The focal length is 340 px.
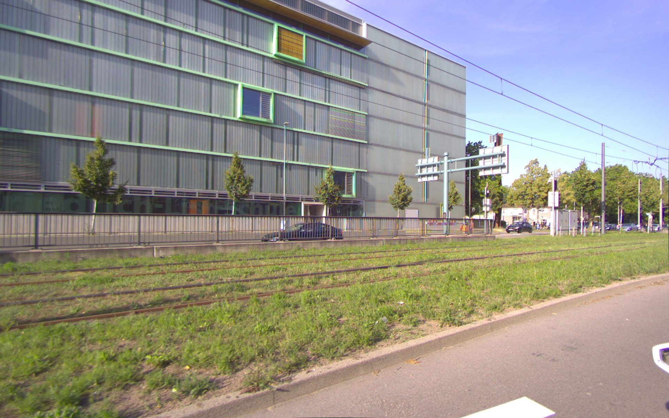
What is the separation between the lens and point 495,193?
61.3 m

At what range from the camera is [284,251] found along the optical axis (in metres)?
12.2

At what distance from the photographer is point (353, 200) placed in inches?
1732

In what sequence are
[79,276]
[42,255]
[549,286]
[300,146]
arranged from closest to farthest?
[549,286], [79,276], [42,255], [300,146]

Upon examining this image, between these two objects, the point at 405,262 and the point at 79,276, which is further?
the point at 405,262

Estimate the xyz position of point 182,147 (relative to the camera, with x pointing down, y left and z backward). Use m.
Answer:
(-5.70, 14.40, -31.93)

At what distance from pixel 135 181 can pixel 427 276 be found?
29.9 m

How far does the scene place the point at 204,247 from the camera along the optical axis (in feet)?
39.3

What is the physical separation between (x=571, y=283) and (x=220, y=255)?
365 inches

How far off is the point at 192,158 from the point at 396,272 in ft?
96.9

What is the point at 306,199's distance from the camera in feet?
131

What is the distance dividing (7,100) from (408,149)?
140 feet

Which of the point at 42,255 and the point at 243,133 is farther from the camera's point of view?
the point at 243,133

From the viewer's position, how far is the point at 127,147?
29.6 meters

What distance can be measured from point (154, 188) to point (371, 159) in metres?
26.0

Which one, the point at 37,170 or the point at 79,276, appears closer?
the point at 79,276

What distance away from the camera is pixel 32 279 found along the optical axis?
6.63 meters

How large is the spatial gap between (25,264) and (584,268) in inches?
533

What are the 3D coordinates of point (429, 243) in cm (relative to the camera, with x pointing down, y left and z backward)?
(150, -456, -1683)

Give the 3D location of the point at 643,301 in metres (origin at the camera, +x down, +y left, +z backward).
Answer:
(1.46, -5.18, -5.80)

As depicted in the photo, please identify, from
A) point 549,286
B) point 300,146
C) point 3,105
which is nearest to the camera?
point 549,286

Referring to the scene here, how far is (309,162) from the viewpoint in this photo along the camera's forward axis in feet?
131

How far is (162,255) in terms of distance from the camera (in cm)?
1085
